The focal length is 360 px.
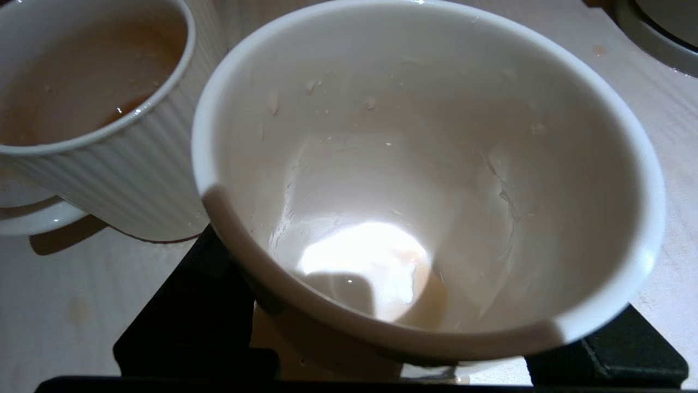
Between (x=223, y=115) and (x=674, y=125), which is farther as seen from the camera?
(x=674, y=125)

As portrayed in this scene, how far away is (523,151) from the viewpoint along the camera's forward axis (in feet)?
0.370

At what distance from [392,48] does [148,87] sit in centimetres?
14.8

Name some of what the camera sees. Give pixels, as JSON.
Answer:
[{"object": "ribbed mug", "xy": [98, 125]}]

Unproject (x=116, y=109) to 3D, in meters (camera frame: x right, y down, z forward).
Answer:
(-0.126, -0.050, 0.192)

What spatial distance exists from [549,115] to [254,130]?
0.085m

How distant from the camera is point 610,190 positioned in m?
0.084

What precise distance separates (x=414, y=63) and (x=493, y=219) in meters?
0.063

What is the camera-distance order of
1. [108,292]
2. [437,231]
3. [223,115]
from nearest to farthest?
[223,115]
[437,231]
[108,292]

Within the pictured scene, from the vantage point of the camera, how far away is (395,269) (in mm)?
167

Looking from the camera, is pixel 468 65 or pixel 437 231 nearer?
pixel 468 65

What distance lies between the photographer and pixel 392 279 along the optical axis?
16.5 cm

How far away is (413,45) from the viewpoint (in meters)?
0.111

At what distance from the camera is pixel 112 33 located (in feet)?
0.568

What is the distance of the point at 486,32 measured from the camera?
0.330 ft

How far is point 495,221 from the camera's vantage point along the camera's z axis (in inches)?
5.11

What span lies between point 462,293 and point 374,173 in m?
0.062

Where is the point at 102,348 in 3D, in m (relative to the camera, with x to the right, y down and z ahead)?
(-0.133, 0.079, 0.189)
